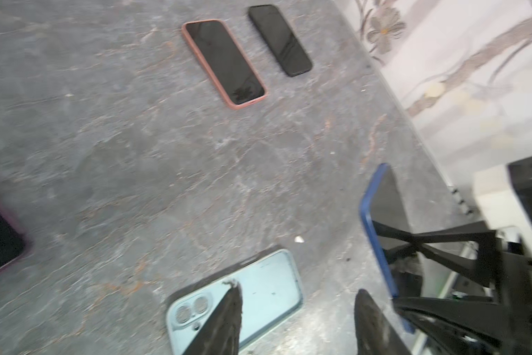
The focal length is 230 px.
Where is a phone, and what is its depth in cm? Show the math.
Position in the image: (269, 21)
Endpoints: (259, 5), (302, 73)
Apparent size = sqrt((302 - 259)**2 + (73 - 5)**2) = 80 px
Actual size ~ 15.2 cm
Distance = focal length * actual size / apparent size = 230 * 15.2 / 80 = 43.7 cm
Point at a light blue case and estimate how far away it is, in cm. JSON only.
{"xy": [269, 280], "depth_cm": 29.6}
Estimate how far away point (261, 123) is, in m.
0.376
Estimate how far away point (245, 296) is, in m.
0.277
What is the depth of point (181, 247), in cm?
26.4
